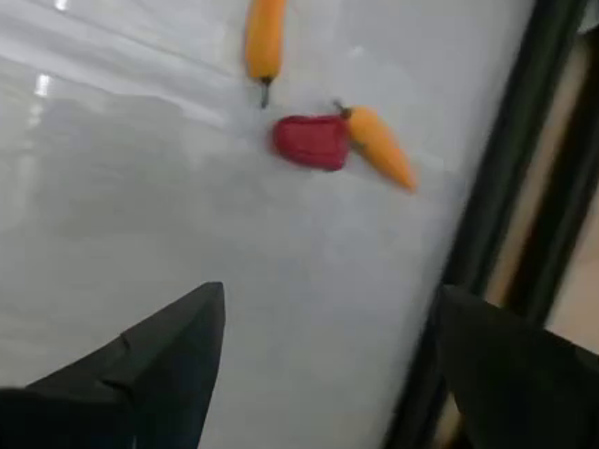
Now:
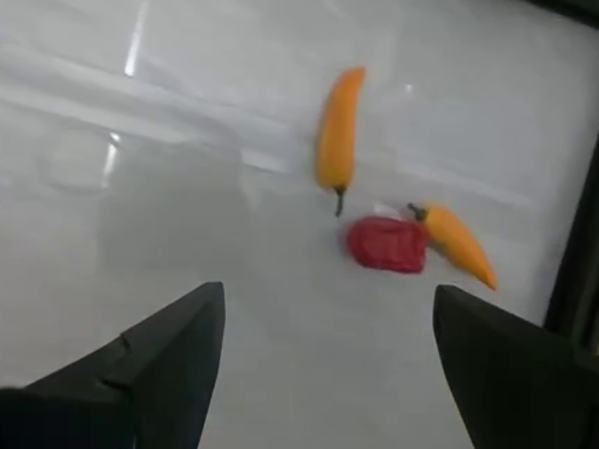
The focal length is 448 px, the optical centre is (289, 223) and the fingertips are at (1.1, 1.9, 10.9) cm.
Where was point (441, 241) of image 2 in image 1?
[363, 143]
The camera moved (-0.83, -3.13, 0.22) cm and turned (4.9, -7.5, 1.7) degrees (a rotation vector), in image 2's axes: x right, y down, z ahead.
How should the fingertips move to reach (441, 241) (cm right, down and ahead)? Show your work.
Match in image 1: (363, 143)
Lens distortion: small
With the camera's turn undone = (363, 143) rotated by (-4.9, 7.5, -1.7) degrees = (422, 177)
Parallax in y = 177 - 241 = -64 px
Pixels from centre = 177 - 223 = -46 px
Depth = (focal length · move down - pixels from centre · move ahead) / parallax = (448 · (-3.13) - (-46) · 0.22) / (-64) = (-1402.24 - (-10.12)) / (-64) = -1392.12 / (-64) = 21.8 cm
Right of the camera = (x - centre x) · depth / focal length = (441 - 289) · 21.8 / 448 = 7.4 cm
Down from the camera = (y - centre y) · depth / focal length = (241 - 223) · 21.8 / 448 = 0.9 cm
Offset = (right, down, depth) - fingertips = (7.4, 0.9, 21.8) - (1.1, 1.9, 10.9) = (6.3, -1.0, 10.9) cm
If I closed now, would that point be between the fingertips? no
